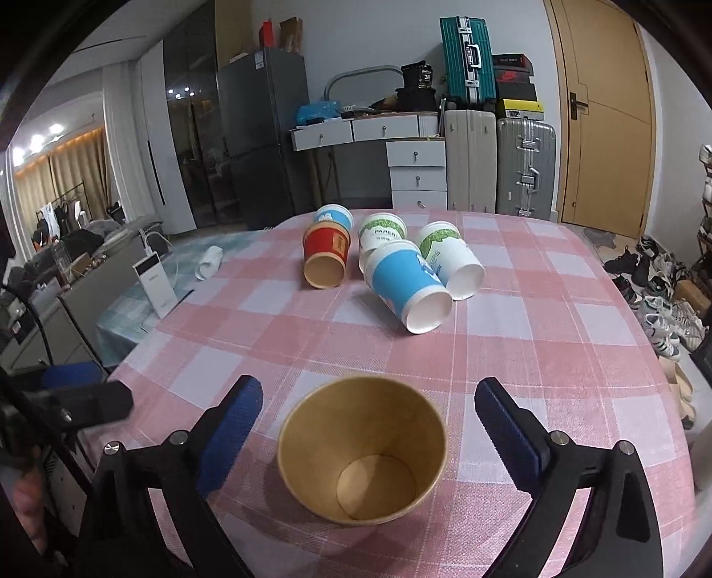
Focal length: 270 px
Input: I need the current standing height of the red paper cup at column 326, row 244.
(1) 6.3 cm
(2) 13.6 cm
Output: (1) 6.3 cm
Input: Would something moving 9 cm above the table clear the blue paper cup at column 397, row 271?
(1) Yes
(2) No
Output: (1) Yes
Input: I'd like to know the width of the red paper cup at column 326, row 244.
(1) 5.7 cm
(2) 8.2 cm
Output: (1) 5.7 cm
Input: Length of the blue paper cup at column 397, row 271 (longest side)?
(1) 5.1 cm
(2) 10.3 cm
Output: (2) 10.3 cm
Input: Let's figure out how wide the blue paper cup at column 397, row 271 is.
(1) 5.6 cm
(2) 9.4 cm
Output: (1) 5.6 cm
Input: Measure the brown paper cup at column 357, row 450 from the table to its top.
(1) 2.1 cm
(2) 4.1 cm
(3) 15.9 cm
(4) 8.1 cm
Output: (4) 8.1 cm
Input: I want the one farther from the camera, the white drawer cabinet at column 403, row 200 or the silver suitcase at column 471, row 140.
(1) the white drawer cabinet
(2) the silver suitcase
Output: (1) the white drawer cabinet
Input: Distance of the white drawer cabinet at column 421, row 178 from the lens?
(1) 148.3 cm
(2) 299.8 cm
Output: (1) 148.3 cm
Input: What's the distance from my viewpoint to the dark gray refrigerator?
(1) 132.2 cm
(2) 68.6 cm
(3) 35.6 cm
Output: (1) 132.2 cm
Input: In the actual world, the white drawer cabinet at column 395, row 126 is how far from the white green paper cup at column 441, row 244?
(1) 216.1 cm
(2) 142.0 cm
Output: (2) 142.0 cm
